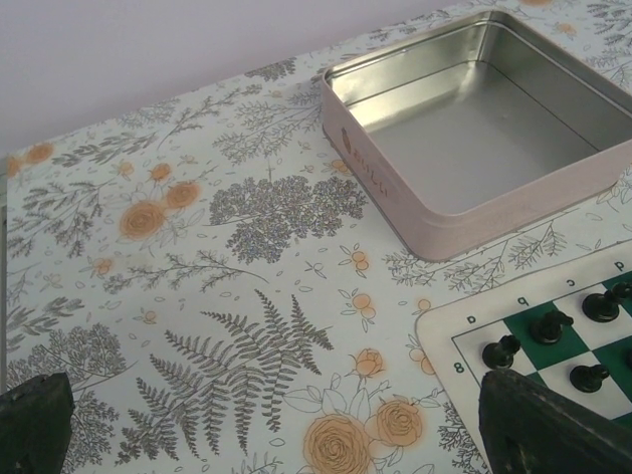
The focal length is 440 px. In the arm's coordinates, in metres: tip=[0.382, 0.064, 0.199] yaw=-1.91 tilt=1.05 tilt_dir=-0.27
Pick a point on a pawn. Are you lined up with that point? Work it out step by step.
Pawn: pixel (599, 303)
Going straight down, the gripper lands: below the image
Gap right in the image ≈ 0.189 m
Gap up in the image ≈ 0.101 m
Image right, in the arm's axes = (cos(yaw), sin(yaw)) = (cos(-1.91), sin(-1.91)) = (-0.333, -0.943)
Image up, in the arm's axes = (-sin(yaw), cos(yaw)) = (0.943, -0.333)
Move = gap right × image right + gap up × image up = 0.189 × (-0.333, -0.943) + 0.101 × (0.943, -0.333) = (0.032, -0.212) m
New position = tip + move = (0.382, 0.064) + (0.032, -0.212) = (0.414, -0.148) m
Length of the move = √(0.032² + (-0.212)²) = 0.214 m
Lined up (within 0.02 m)? 0.214 ≥ 0.02, so no
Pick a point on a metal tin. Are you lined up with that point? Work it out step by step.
Metal tin: pixel (480, 130)
Going straight down, the gripper lands: below the image
Gap right in the image ≈ 0.164 m
Gap up in the image ≈ 0.275 m
Image right, in the arm's axes = (cos(yaw), sin(yaw)) = (cos(-1.91), sin(-1.91)) = (-0.333, -0.943)
Image up, in the arm's axes = (-sin(yaw), cos(yaw)) = (0.943, -0.333)
Move = gap right × image right + gap up × image up = 0.164 × (-0.333, -0.943) + 0.275 × (0.943, -0.333) = (0.205, -0.246) m
New position = tip + move = (0.382, 0.064) + (0.205, -0.246) = (0.587, -0.182) m
Length of the move = √(0.205² + (-0.246)²) = 0.320 m
Lined up (within 0.02 m)? 0.320 ≥ 0.02, so no
